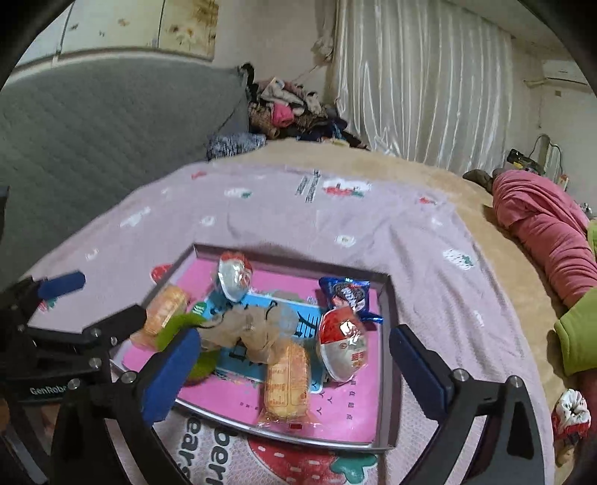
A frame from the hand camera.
Let me know the depth of pixel [220, 361]. [millimetres] Number only. -> 220
How far do you reckon pixel [293, 90] is from pixel [220, 361] (millimetres)? Number only. -> 2019
Depth of pixel [197, 309] minus depth of pixel [169, 435] (millimetres)? Number only. -> 131
Depth reading at pixel [149, 193] (millimetres)? Number only. -> 549
I'm trying to figure out if pixel [352, 168] or pixel [293, 90] is closer to the camera. Which? -> pixel [352, 168]
